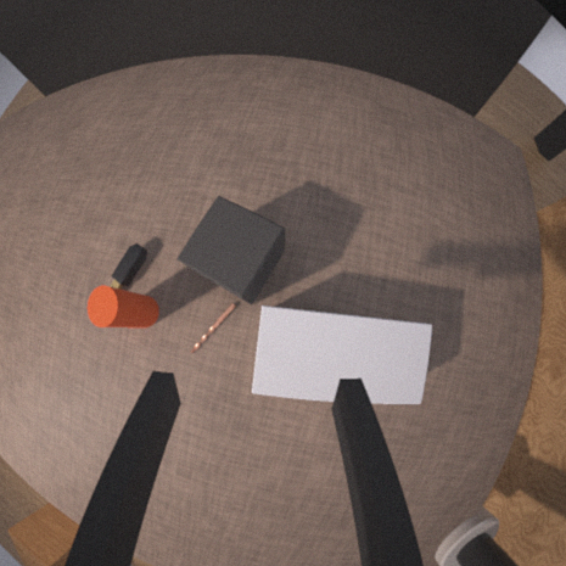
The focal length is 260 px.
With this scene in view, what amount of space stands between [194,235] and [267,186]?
0.087 meters

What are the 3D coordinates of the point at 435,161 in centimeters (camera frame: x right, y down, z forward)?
(15.7, -12.6, 21.1)

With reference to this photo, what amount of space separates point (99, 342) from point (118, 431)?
0.084 meters

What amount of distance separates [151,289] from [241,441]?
0.465 ft

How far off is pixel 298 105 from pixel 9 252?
40.3 cm

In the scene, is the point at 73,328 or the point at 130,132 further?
the point at 130,132

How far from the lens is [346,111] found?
21.9cm

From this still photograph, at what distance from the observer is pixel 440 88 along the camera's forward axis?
0.333 m

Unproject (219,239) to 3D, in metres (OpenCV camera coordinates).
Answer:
(-0.037, -0.026, 0.145)

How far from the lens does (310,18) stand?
0.271 m

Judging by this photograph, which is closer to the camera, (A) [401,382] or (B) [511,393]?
(A) [401,382]

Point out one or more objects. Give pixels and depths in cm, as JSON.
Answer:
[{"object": "cube", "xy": [234, 248], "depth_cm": 14.4}, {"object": "plug", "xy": [129, 265], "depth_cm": 17.8}, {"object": "block", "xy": [340, 351], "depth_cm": 14.1}, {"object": "cylinder", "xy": [121, 308], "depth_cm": 13.2}]

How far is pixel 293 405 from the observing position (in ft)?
0.570

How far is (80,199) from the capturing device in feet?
0.671

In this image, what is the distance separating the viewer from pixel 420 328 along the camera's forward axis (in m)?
0.143

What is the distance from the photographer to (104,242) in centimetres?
19.5

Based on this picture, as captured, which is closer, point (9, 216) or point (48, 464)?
point (48, 464)

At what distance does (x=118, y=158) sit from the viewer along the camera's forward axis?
21.2cm
